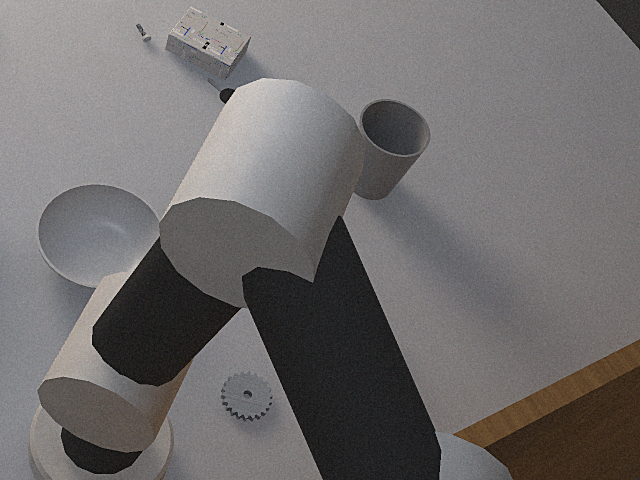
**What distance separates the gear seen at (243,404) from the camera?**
1.18 m

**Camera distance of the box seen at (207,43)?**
1.44 m

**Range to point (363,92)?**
1.51 m

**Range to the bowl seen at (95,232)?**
1.26 m

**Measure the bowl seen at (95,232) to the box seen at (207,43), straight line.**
0.32 m

